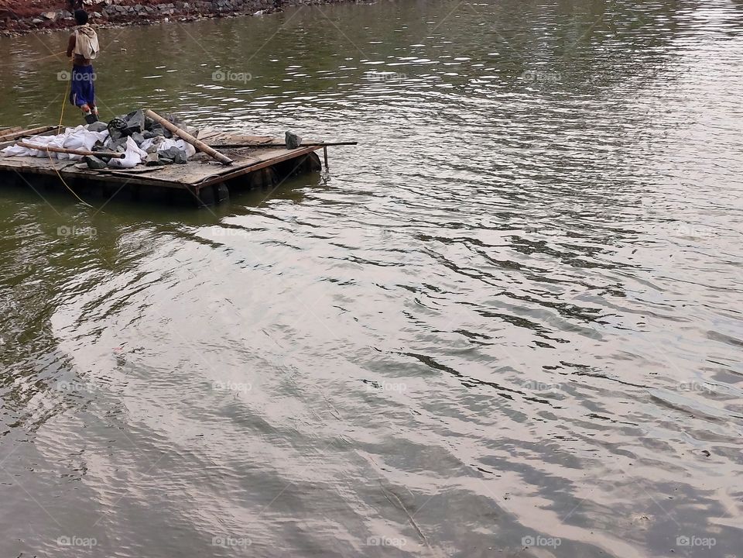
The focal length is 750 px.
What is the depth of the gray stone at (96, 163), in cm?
1179.7
